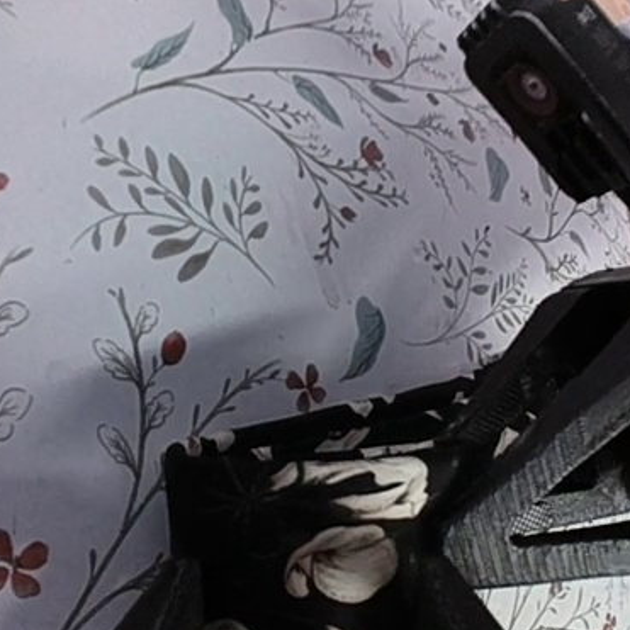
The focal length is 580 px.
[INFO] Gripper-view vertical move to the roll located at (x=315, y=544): up
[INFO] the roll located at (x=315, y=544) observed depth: 8.8 cm
